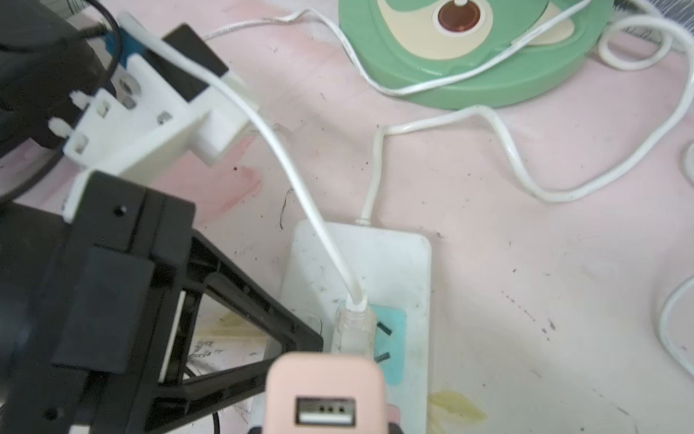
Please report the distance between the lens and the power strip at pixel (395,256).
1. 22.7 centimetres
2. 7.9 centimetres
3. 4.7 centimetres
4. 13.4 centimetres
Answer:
1
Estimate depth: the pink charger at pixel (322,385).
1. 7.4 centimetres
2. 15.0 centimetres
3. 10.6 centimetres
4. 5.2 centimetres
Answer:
1
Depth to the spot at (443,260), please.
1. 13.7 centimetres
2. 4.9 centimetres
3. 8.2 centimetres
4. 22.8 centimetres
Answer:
4
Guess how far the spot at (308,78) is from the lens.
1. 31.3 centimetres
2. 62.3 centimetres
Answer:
1
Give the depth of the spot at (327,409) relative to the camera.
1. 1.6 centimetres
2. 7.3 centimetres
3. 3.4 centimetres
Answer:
2
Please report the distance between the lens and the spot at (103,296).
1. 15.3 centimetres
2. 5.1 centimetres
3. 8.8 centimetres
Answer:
3
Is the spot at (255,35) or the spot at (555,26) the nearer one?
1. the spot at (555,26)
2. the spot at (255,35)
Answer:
1
